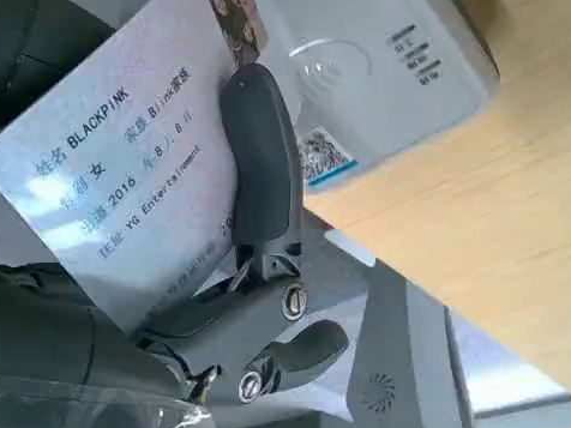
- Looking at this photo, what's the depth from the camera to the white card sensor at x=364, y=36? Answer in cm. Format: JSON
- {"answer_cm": 14.8}
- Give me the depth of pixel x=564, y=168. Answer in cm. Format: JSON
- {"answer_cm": 24.4}
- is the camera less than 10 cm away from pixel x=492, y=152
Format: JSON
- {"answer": false}
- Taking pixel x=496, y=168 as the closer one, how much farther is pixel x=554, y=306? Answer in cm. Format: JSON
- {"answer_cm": 12.5}
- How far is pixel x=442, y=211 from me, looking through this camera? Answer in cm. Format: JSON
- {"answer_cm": 26.8}
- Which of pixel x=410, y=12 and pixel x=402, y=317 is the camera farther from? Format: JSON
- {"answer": "pixel x=402, y=317"}
